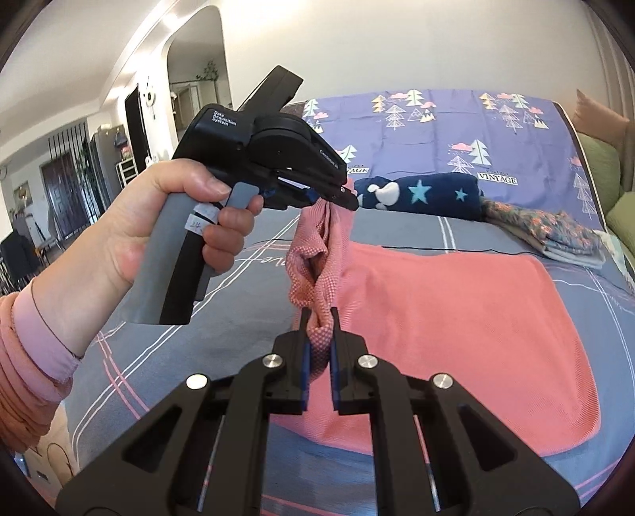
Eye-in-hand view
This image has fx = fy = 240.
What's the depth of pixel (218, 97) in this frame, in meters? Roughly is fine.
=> Roughly 3.14 meters
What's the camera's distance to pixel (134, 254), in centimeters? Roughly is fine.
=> Roughly 12 centimeters
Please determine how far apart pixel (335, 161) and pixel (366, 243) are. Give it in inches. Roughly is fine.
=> Roughly 9 inches
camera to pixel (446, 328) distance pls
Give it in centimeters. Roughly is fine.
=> Roughly 21 centimeters
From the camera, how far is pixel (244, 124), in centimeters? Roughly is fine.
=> Roughly 13 centimeters
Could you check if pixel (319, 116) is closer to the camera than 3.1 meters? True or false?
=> True
